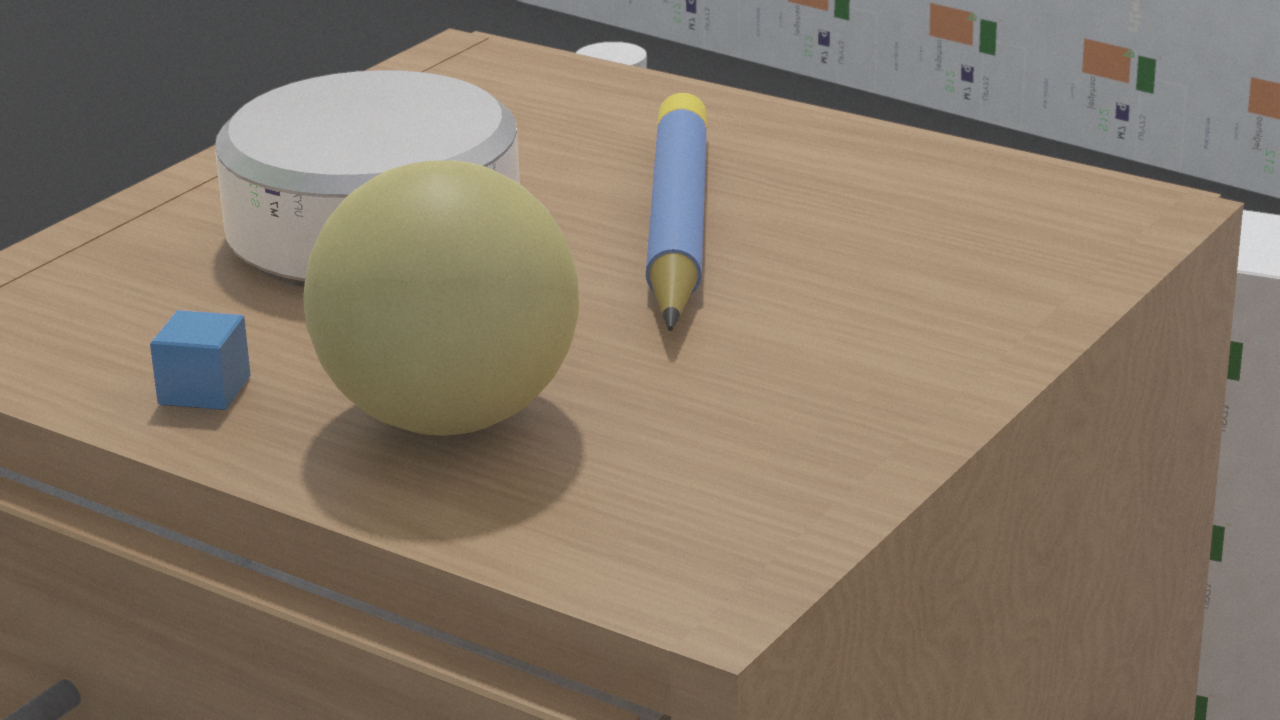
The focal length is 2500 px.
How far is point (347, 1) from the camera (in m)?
4.32
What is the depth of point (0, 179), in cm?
367.0
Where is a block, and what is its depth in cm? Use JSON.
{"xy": [200, 360], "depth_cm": 62.4}
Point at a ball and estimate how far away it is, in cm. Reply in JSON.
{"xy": [441, 297], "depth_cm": 57.5}
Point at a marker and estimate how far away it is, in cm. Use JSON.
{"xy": [677, 204], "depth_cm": 69.8}
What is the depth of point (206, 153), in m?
0.78
